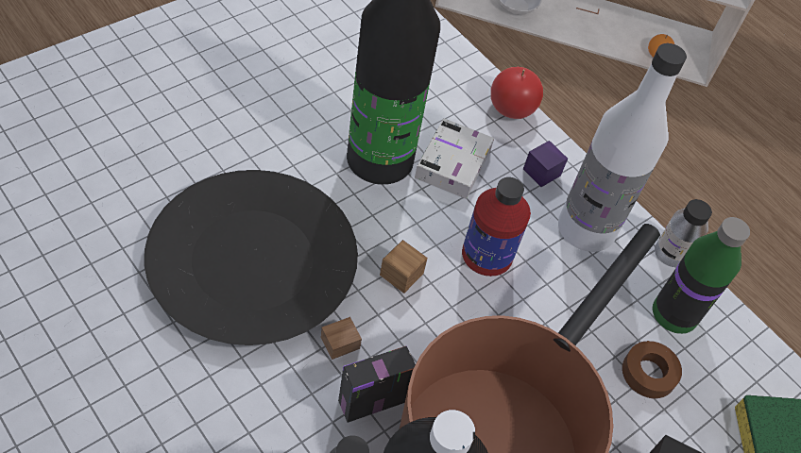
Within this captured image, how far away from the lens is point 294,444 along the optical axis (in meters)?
0.940

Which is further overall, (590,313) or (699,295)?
(699,295)

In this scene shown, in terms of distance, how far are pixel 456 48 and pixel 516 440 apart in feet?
1.972

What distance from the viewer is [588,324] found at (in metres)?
0.931

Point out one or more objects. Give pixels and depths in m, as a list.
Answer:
- plate (250, 257): 1.063 m

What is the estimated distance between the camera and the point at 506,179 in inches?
39.70

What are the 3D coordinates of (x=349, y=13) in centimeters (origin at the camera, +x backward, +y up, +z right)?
(-133.4, 31.4, -7.4)

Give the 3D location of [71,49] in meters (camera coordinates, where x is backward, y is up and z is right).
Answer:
(-1.227, 0.240, -0.446)

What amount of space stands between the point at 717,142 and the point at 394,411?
1.431m

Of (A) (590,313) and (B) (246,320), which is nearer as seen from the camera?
(A) (590,313)

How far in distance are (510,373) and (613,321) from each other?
0.155 meters

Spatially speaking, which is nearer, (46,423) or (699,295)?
(46,423)

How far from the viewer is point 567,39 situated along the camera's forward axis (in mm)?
2268

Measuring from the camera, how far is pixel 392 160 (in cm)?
111.7

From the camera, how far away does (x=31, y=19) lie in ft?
6.892

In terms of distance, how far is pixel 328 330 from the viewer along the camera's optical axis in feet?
3.268

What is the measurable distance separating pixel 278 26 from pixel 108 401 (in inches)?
23.73

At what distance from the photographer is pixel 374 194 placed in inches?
44.99
